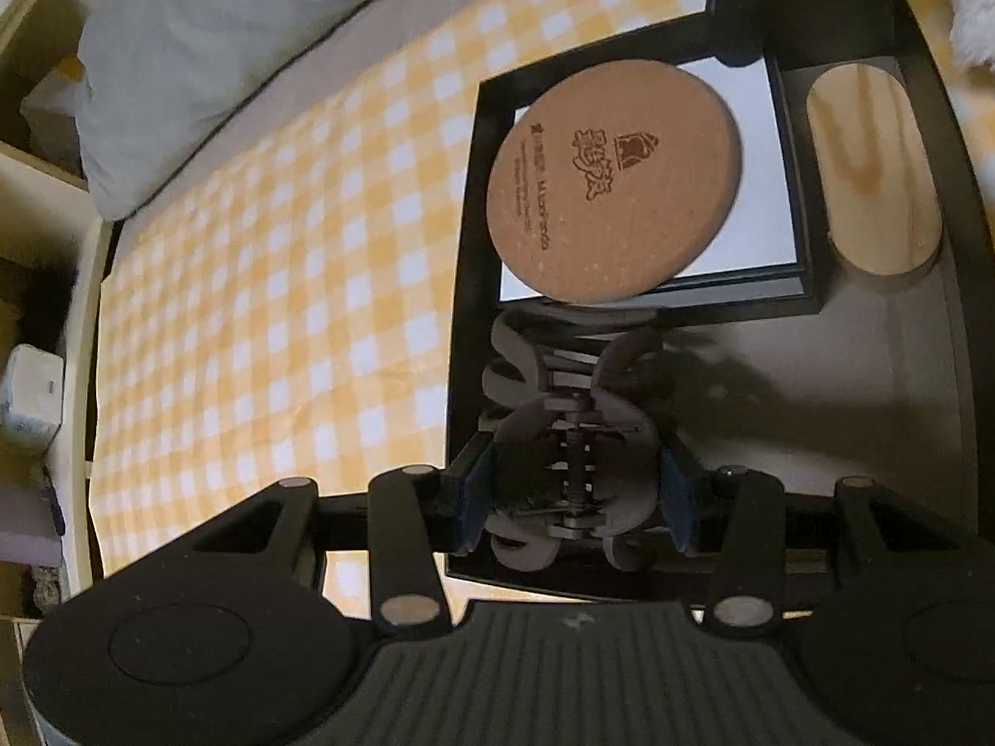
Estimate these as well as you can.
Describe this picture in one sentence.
A gripper is closed around a hair claw clip over a dark tray that also holds a round brown disc and a pale wooden oval piece, on a checked cloth.
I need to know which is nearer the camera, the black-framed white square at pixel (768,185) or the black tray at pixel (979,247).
The black tray.
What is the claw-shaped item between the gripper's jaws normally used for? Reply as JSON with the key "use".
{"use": "holding hair in place"}
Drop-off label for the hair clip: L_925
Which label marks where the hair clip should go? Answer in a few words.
L_925
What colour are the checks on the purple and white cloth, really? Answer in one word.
Yellow
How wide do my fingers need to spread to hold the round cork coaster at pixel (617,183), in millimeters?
96 mm.
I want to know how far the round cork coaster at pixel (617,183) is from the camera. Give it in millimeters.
188 mm.
